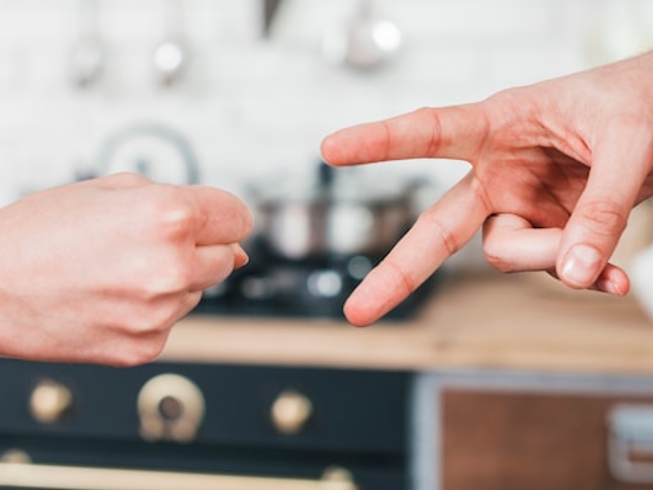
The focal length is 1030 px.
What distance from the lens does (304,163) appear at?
2.29m

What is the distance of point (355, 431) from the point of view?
169 centimetres

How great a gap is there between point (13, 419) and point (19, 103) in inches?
34.4

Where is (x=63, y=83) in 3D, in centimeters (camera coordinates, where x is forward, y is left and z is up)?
(234, 60, 37)

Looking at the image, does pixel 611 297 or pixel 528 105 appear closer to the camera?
pixel 528 105

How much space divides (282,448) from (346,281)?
0.99ft

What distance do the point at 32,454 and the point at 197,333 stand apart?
14.4 inches

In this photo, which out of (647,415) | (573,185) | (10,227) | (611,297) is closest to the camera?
(10,227)

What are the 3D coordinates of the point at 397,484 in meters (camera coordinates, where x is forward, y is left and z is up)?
(1.69, -0.12, -0.39)

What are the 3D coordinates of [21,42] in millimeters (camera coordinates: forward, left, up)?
(2343, 699, 463)

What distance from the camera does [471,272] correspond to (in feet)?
7.37

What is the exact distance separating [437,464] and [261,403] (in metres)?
0.30

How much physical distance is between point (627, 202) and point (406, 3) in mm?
1514

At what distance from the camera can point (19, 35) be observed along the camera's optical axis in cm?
234

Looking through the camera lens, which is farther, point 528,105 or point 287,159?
point 287,159

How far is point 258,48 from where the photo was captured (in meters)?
2.27

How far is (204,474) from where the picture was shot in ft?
5.64

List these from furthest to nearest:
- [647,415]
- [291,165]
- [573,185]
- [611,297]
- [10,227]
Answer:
[291,165], [611,297], [647,415], [573,185], [10,227]

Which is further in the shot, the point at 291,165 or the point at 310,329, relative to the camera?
the point at 291,165

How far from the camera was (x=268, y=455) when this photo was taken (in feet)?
5.67

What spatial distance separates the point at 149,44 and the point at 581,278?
5.68 feet

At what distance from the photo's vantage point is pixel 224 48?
2.28m

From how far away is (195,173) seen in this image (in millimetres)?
2172
